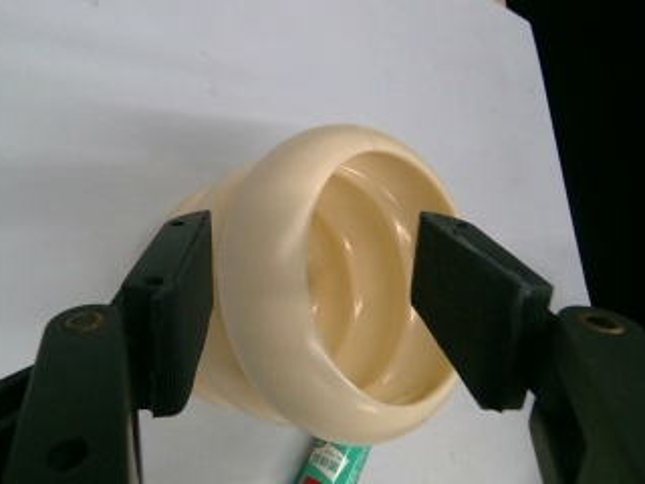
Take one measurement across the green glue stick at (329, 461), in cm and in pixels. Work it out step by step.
Physical size ≈ 2.7 cm
Edge pixels: (309, 461), (365, 461)
Size in pixels = 365 - 309 = 56 px
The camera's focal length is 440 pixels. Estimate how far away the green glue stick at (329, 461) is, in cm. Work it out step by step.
Distance = focal length * physical size / size in pixels = 440 * 2.7 / 56 = 21.2 cm
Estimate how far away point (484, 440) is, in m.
0.315
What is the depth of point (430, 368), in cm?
14.8
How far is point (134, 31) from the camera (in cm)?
20.3
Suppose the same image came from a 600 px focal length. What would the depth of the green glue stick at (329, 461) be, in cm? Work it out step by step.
Distance = focal length * physical size / size in pixels = 600 * 2.7 / 56 = 28.9 cm
